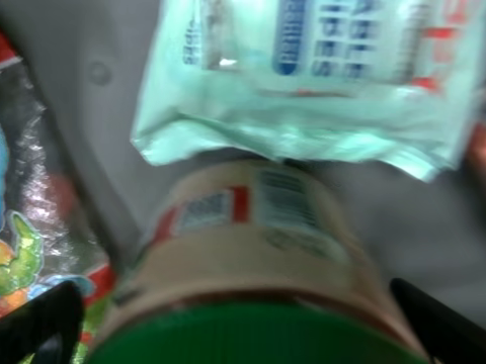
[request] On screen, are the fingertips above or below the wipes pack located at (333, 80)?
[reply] below
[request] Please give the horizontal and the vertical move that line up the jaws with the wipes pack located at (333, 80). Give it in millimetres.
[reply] 20 mm right / 62 mm up
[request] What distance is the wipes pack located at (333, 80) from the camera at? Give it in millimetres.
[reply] 62 mm
